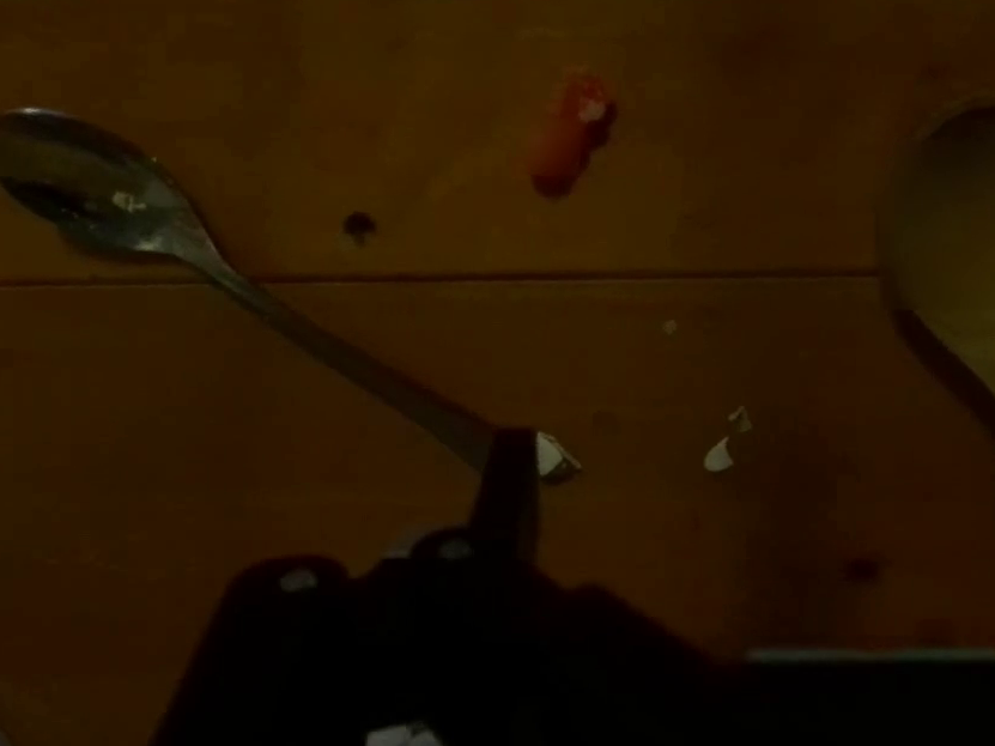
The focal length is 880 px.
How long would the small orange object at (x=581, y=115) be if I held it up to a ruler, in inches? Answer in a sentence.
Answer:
The object referred to as the small orange object at (x=581, y=115) is roughly 1.4 inches long.
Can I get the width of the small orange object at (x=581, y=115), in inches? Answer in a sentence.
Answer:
The real-world width of the small orange object at (x=581, y=115) is close to 0.6 inches.
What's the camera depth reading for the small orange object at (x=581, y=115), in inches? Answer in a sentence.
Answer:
From the lens, the small orange object at (x=581, y=115) is about 9.4 inches away.
